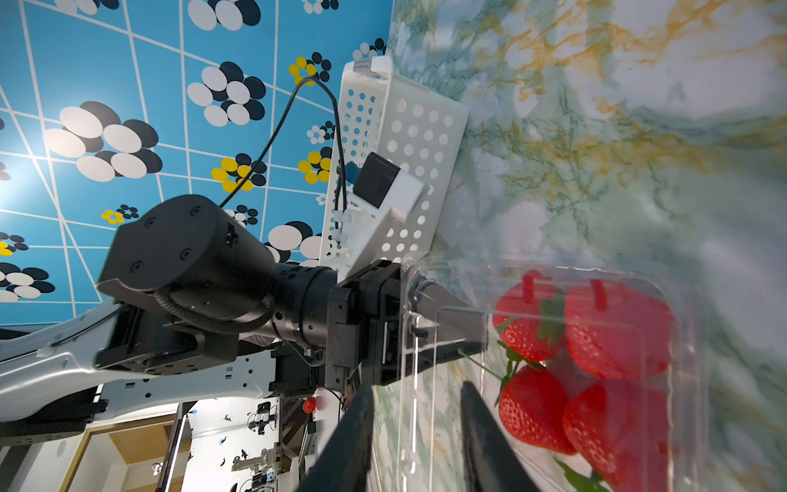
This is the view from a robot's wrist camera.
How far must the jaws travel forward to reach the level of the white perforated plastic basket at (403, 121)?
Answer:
Roughly 18.5 centimeters ahead of the tips.
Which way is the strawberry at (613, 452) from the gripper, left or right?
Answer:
Going by the photo, right.
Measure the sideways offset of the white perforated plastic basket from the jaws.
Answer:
From here, 0.6 centimeters left.
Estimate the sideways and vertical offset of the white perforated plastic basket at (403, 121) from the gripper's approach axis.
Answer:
Go 0.6 centimeters left and 6.8 centimeters up.
